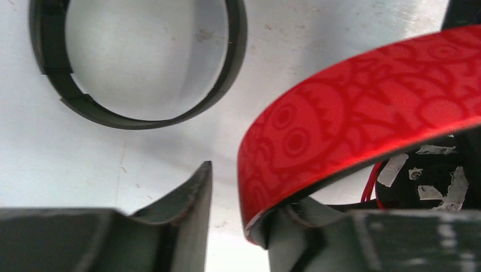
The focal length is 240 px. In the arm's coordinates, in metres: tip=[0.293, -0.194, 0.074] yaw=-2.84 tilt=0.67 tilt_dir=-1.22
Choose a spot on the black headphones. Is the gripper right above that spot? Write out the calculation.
Black headphones: at (74, 96)
Going straight down, the gripper lands at: (242, 140)
Offset right in the picture ≈ -0.133 m
Offset up in the picture ≈ 0.040 m
Picture right, in the arm's axes = (cos(yaw), sin(yaw)) = (cos(-2.84), sin(-2.84)) = (-0.955, -0.297)
Picture up, in the arm's axes = (-sin(yaw), cos(yaw)) = (0.297, -0.955)
Move = offset right · picture right + offset up · picture up = -0.133 · (-0.955, -0.297) + 0.040 · (0.297, -0.955) = (0.139, 0.001) m
Target = tip + move = (0.293, -0.194) + (0.139, 0.001) = (0.432, -0.193) m
Length of the move = √(0.139² + 0.001²) = 0.139 m
Lined up (within 0.02 m)? 0.139 ≥ 0.02, so no
